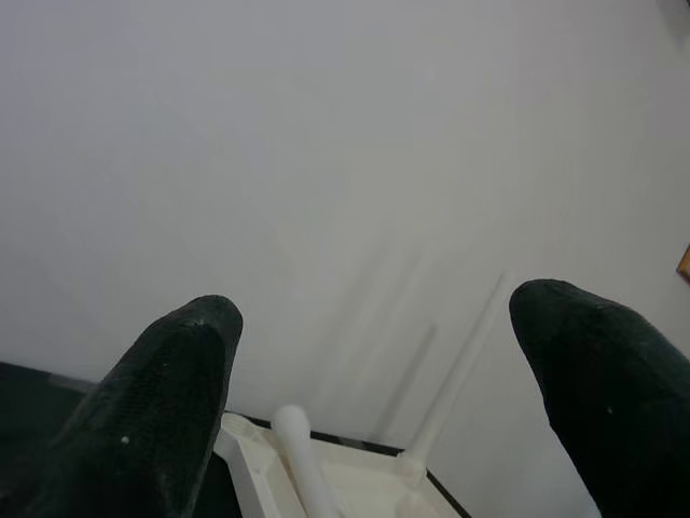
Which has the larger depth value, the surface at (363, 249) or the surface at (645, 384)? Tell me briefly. The surface at (363, 249).
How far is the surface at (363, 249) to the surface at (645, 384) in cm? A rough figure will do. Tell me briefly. It comes to 63cm.
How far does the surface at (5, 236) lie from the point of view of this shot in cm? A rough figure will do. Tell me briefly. It's 45cm away.
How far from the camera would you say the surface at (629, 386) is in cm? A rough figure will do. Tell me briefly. 7cm, roughly.
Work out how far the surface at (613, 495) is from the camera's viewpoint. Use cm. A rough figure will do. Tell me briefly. It's roughly 7cm from the lens.
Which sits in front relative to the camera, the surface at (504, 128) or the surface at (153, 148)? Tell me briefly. Should be the surface at (153, 148).
